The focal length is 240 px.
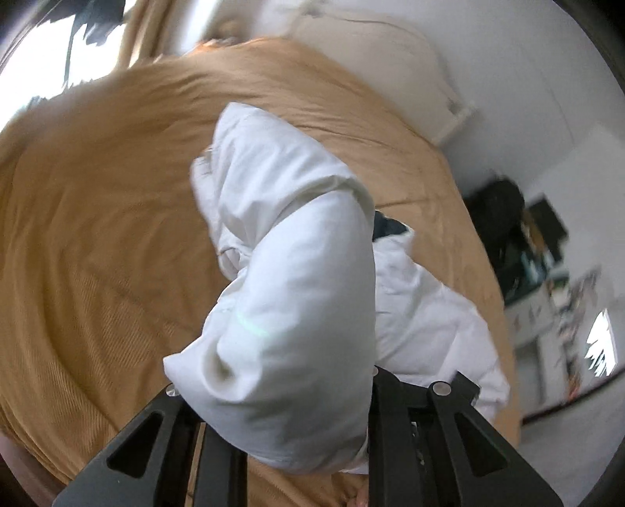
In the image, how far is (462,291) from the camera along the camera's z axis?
59.6 cm

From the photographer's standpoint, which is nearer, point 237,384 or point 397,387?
point 237,384

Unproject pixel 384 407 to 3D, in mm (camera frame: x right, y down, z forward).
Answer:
(24, 49, 67)

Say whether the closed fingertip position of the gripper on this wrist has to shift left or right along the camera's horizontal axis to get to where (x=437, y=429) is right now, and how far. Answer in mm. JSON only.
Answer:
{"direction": "right", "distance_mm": 41}

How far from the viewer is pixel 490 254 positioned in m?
1.397

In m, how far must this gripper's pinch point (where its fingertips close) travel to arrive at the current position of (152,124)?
0.479

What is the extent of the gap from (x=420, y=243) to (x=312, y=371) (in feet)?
1.978

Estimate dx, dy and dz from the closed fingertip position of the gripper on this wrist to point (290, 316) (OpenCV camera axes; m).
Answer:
(-0.006, -0.021, -0.069)

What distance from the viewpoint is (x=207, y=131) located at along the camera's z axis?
40.0 centimetres

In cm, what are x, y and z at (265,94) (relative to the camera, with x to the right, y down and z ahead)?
(-14.9, -52.9, 60.6)

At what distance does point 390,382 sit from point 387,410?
1.5 cm

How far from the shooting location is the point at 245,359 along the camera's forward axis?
0.056 m

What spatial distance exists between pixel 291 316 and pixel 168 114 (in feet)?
1.738

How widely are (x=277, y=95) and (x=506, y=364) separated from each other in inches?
48.76

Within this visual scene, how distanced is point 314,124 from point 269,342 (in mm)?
720

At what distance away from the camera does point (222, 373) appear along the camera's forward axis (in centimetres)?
5.7

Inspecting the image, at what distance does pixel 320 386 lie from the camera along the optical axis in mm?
63

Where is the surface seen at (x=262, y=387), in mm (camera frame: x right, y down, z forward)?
(-13, 31, 53)

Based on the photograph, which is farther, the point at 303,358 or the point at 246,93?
the point at 246,93

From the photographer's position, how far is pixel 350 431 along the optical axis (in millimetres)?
67

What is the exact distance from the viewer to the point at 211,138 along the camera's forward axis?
396 millimetres

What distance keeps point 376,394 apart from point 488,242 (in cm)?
185.3

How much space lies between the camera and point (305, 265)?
69 mm

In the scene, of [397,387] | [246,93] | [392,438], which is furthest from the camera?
[246,93]

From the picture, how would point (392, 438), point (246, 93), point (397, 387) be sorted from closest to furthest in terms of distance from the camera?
point (392, 438) < point (397, 387) < point (246, 93)

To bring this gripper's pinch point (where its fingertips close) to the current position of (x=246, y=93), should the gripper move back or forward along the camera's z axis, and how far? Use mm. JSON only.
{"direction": "forward", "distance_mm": 422}
